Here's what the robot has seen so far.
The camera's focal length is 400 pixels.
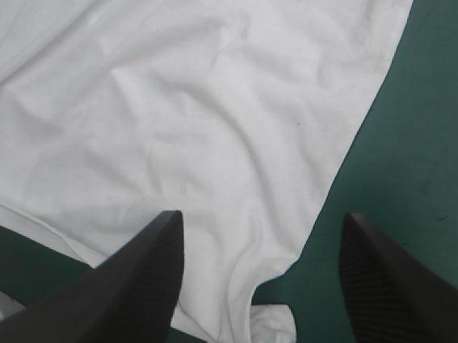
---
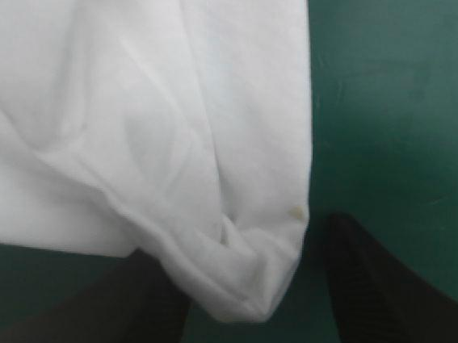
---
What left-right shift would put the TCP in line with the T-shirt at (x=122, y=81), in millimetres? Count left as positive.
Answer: 35
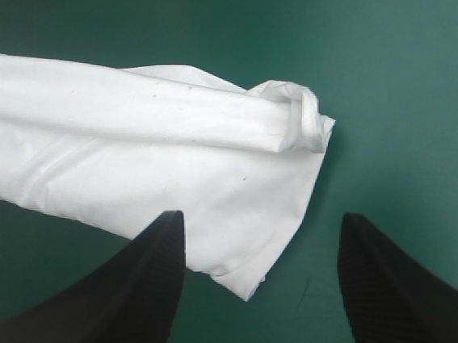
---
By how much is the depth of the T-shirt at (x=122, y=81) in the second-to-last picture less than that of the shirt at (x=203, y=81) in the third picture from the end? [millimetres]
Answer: 243
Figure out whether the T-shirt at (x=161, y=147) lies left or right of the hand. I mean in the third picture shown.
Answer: left
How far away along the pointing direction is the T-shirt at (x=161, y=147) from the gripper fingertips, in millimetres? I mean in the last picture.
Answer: 192
